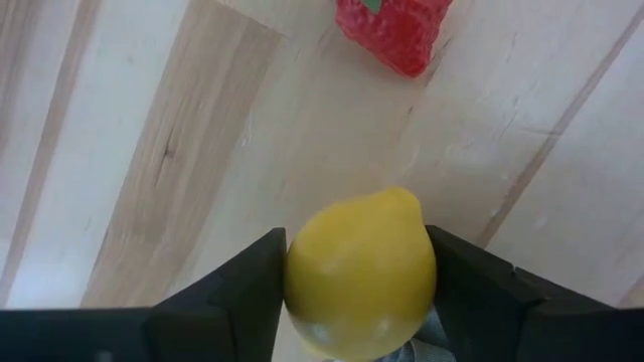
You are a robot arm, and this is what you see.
From this vantage point, how far off is the spot at x=289, y=277?
9.0 cm
Depth ordering question: the yellow toy lemon near x=363, y=272 in front of the spot at x=593, y=200 relative to the camera?
yes
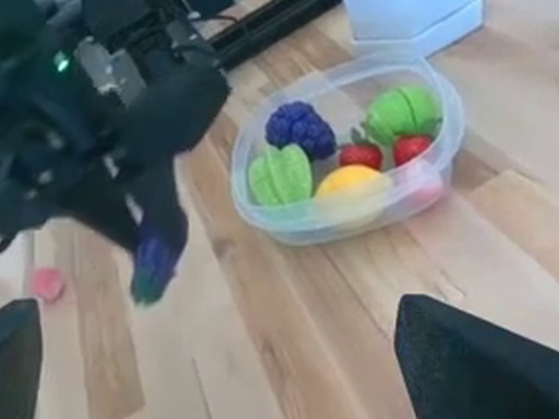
From this vantage point, how far off is the spot at x=207, y=302?
49.8 cm
Depth ordering question: the spot at x=174, y=128 in front of the spot at x=432, y=360 relative to the camera?
no
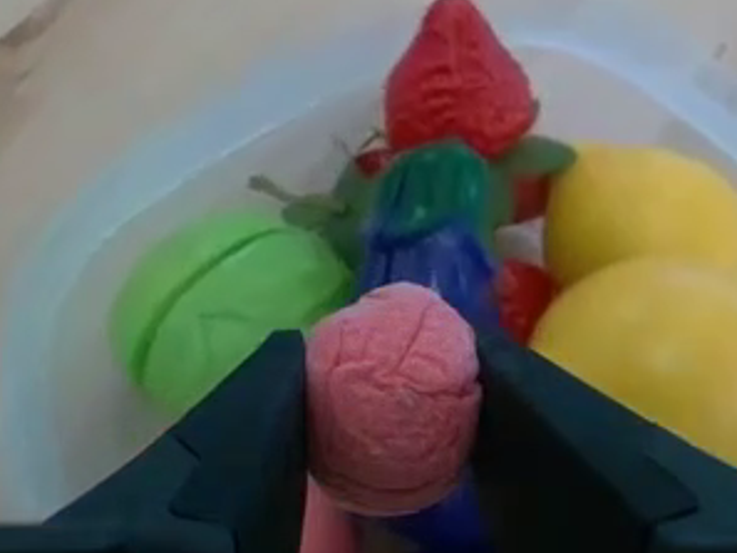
From this vantage point, how far off is the red strawberry near x=462, y=75?
16.5 cm
Depth ordering question: the spot at x=646, y=489 in front of the spot at x=418, y=375 relative to the camera?
yes
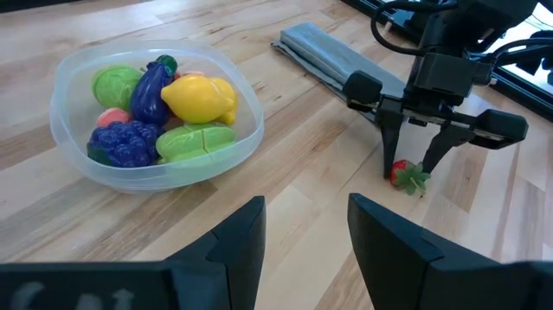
From this vantage point, how far off is the tupperware near x=71, y=137?
21.5 cm
Depth ordering question: the spot at x=210, y=236 in front of the spot at x=275, y=143 relative to the camera?
yes
